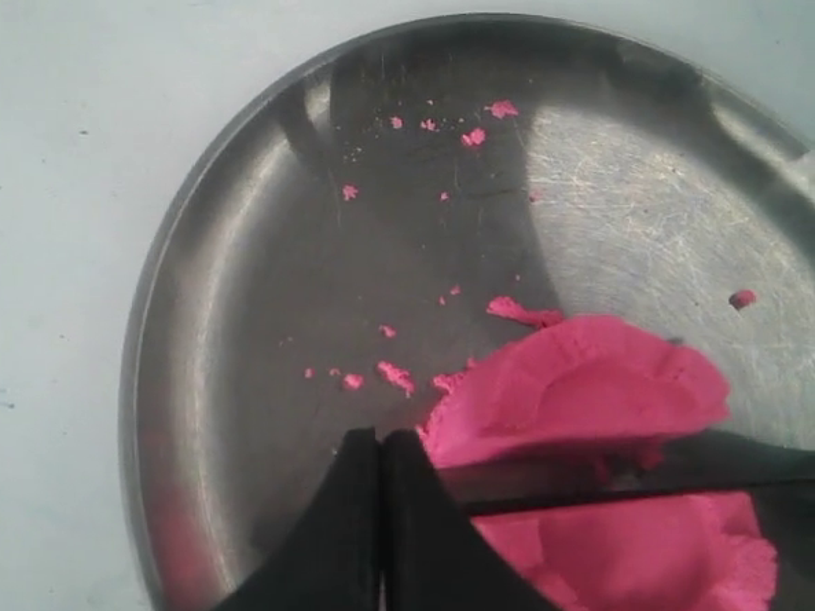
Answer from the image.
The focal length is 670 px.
Question: how far ahead of the gripper tips is the plate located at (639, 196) along its axis
[mm]
Answer: 134 millimeters

Question: Please give the horizontal and the vertical move that line up the jaws with the plate. [mm]
Answer: 91 millimeters to the right, 22 millimeters up

